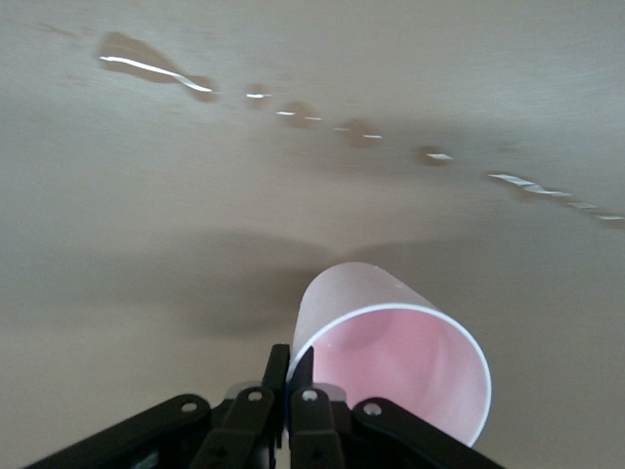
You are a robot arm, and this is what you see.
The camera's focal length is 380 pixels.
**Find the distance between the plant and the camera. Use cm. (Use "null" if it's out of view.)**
null

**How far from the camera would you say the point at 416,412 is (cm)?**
17 cm.

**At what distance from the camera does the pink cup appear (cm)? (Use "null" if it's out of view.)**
Maybe 22 cm.

